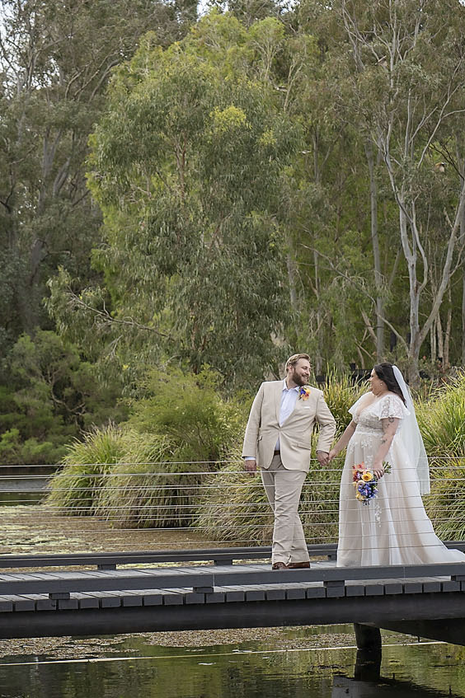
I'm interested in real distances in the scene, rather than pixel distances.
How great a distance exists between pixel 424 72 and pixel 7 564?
31.0 m

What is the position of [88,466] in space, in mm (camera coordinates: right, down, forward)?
(-2465, 2020, 24640)

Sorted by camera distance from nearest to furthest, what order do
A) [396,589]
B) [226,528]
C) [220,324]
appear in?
1. [396,589]
2. [226,528]
3. [220,324]

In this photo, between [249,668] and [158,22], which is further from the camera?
[158,22]

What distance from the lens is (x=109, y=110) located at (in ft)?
133

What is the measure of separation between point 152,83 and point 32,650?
77.9 ft

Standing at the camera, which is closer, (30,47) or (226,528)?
(226,528)

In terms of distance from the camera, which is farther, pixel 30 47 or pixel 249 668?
pixel 30 47

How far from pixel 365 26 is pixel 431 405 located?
24141mm

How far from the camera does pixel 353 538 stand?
1022 cm

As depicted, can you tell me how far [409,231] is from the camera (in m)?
43.9

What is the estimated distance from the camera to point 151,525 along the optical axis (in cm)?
2107

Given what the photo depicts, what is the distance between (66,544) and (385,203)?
28.7m

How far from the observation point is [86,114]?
167 ft

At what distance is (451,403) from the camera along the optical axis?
1772 cm

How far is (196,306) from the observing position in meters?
33.5

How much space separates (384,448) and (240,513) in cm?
857

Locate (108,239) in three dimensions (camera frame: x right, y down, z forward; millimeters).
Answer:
(-3798, -3351, 44297)

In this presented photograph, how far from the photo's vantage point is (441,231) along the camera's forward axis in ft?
140

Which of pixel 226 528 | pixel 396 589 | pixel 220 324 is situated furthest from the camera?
pixel 220 324

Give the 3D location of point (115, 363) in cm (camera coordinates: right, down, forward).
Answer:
(-309, 39, 3798)

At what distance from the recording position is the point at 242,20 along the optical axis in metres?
47.0

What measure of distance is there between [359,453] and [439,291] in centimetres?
3132
